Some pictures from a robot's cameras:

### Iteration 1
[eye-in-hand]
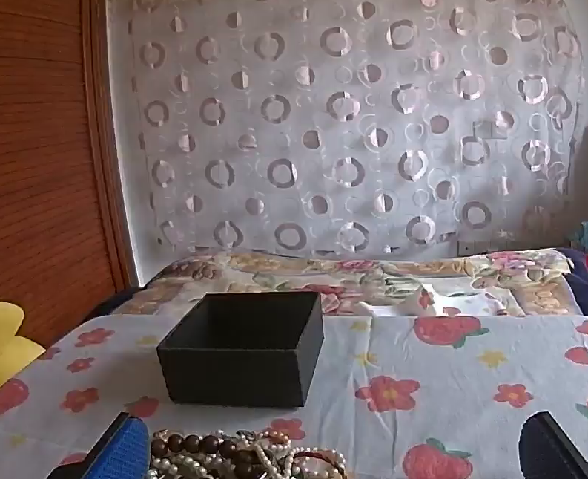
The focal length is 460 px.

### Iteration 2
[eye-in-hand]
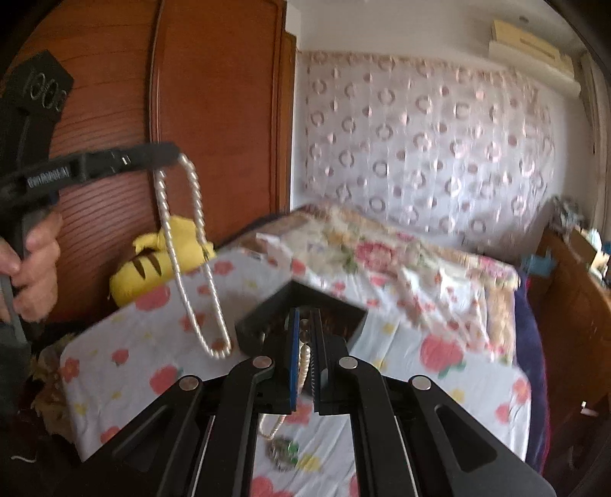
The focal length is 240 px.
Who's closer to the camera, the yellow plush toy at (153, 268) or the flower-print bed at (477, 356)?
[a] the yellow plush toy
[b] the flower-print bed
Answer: b
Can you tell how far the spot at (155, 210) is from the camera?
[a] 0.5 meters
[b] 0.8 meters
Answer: b
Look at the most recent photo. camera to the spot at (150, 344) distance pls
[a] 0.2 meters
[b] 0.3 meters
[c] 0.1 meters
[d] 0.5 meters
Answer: b
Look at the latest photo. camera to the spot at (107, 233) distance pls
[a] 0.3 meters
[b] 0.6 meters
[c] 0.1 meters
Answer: b
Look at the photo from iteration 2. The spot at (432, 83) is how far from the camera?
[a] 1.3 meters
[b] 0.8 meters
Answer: a
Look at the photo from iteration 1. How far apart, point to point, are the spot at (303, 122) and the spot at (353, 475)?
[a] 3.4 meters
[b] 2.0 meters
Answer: b
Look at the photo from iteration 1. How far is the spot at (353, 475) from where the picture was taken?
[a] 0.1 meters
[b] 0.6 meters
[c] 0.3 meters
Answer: c
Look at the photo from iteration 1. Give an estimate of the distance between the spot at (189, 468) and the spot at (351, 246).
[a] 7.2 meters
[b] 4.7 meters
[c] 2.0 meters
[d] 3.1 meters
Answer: c
